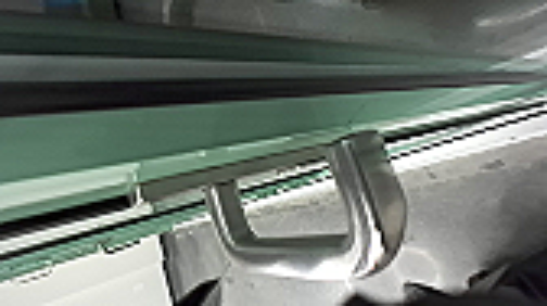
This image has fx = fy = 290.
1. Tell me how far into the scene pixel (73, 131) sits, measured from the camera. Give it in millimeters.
approximately 91 millimeters
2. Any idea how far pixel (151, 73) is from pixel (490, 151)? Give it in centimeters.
approximately 115 centimeters
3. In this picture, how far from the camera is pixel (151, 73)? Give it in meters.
approximately 0.10 meters
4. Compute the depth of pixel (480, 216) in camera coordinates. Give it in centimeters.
approximately 102 centimeters
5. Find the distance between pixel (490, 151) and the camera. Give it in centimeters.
approximately 97 centimeters
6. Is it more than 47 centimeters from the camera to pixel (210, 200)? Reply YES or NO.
NO
